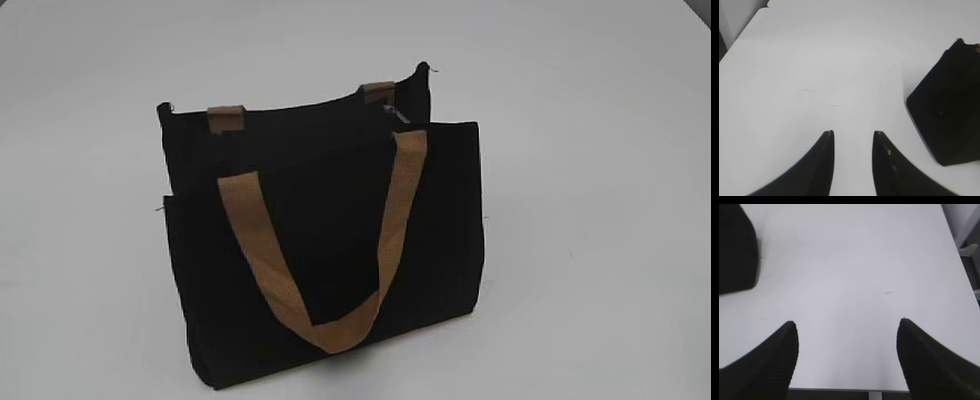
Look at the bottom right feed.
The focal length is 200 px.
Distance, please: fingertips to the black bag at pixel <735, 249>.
29.8 cm
